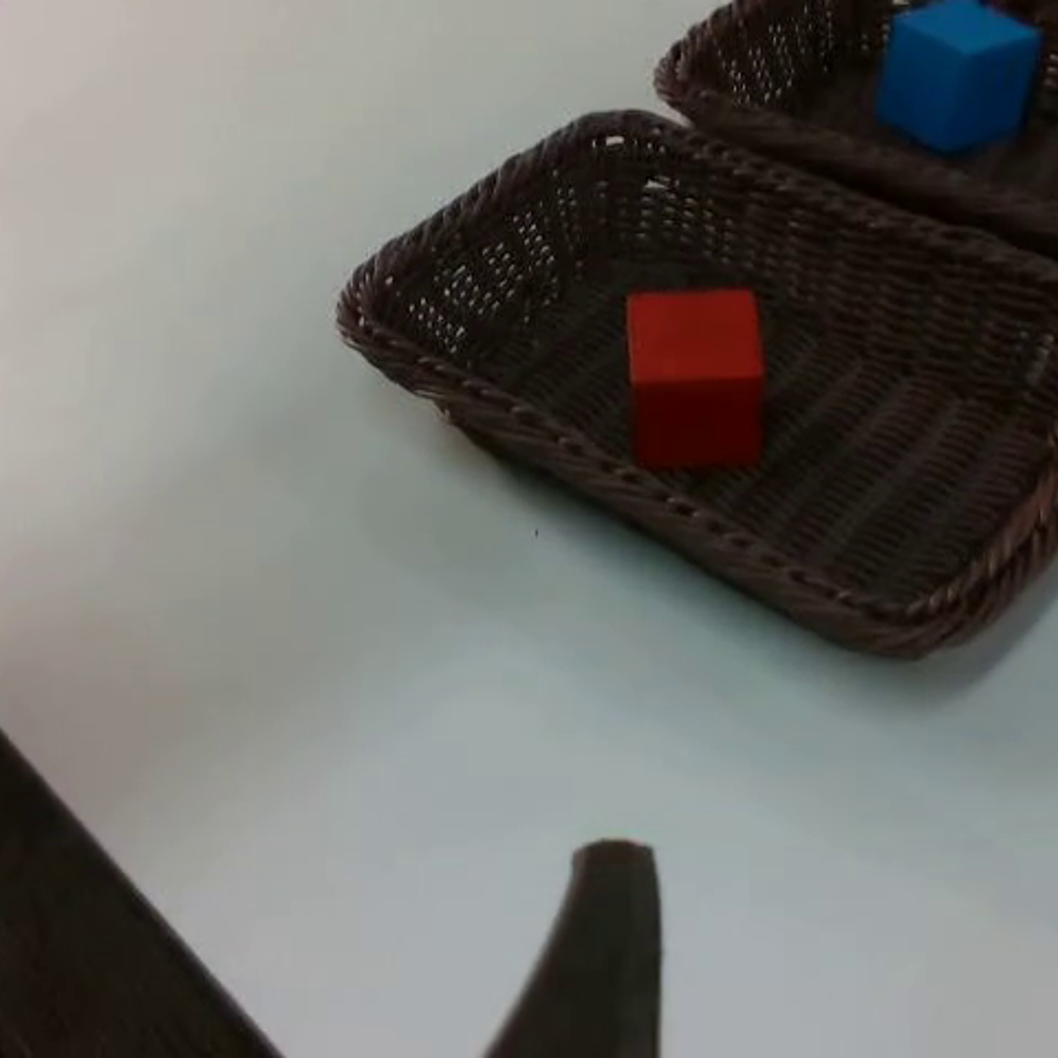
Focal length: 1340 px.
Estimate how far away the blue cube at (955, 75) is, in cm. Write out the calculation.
Actual size ≈ 6.8 cm
Edge pixels: (886, 58), (1027, 94)
Size in the image = √((1027 - 886)² + (94 - 58)²) = 146 px
Depth = focal length × actual size / size in the image = 1340 × 6.8 / 146 = 62.4 cm
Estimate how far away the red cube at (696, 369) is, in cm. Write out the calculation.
Actual size ≈ 6.7 cm
Edge pixels: (693, 291), (701, 465)
Size in the image = √((701 - 693)² + (465 - 291)²) = 174 px
Depth = focal length × actual size / size in the image = 1340 × 6.7 / 174 = 51.6 cm
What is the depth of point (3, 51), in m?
0.826
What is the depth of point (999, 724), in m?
0.457
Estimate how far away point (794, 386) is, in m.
0.557
